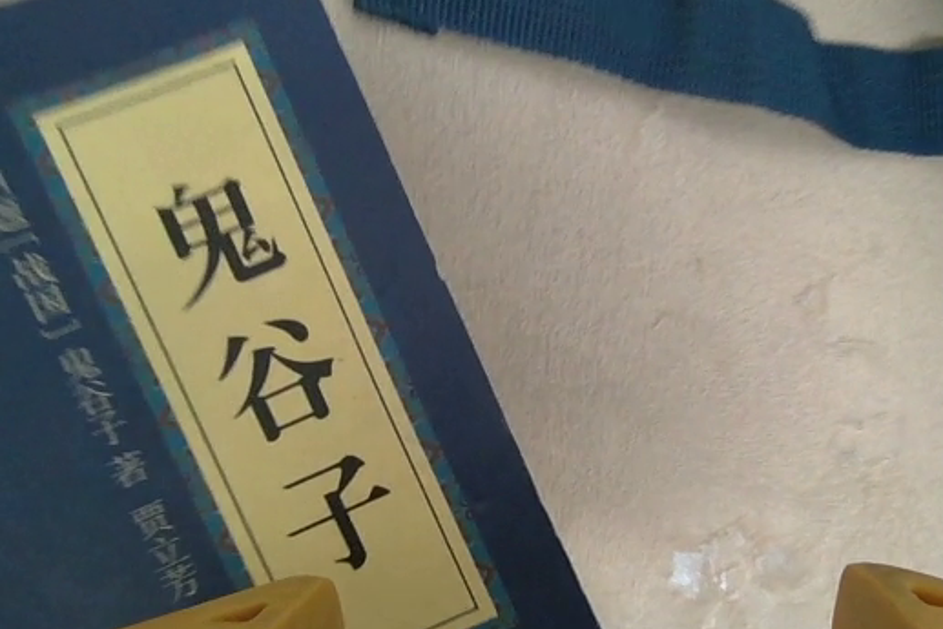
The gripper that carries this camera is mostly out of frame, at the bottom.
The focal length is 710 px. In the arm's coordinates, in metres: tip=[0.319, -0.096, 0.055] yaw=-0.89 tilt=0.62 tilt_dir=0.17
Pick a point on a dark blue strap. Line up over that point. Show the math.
Dark blue strap: at (604, 20)
Going straight down, the gripper lands at: (514, 546)
Error right in the picture ≈ 0.016 m
Error up in the picture ≈ 0.099 m
Picture right, in the arm's axes = (cos(yaw), sin(yaw)) = (cos(-0.89), sin(-0.89)) = (0.629, -0.777)
Picture up, in the arm's axes = (-sin(yaw), cos(yaw)) = (0.777, 0.629)
Move = error right × picture right + error up × picture up = 0.016 × (0.629, -0.777) + 0.099 × (0.777, 0.629) = (0.087, 0.050) m
New position = tip + move = (0.319, -0.096) + (0.087, 0.050) = (0.406, -0.046) m
Length of the move = √(0.087² + 0.050²) = 0.100 m
Already lined up (within 0.02 m)? 0.100 ≥ 0.02, so no
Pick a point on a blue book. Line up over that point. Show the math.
Blue book: at (201, 367)
Going straight down, the gripper lands at: (514, 546)
Error right in the picture ≈ -0.050 m
Error up in the picture ≈ 0.030 m
Picture right, in the arm's axes = (cos(yaw), sin(yaw)) = (cos(-0.89), sin(-0.89)) = (0.629, -0.777)
Picture up, in the arm's axes = (-sin(yaw), cos(yaw)) = (0.777, 0.629)
Move = error right × picture right + error up × picture up = -0.050 × (0.629, -0.777) + 0.030 × (0.777, 0.629) = (-0.008, 0.058) m
New position = tip + move = (0.319, -0.096) + (-0.008, 0.058) = (0.311, -0.038) m
Length of the move = √((-0.008)² + 0.058²) = 0.059 m
Already lined up (within 0.02 m)? 0.059 ≥ 0.02, so no
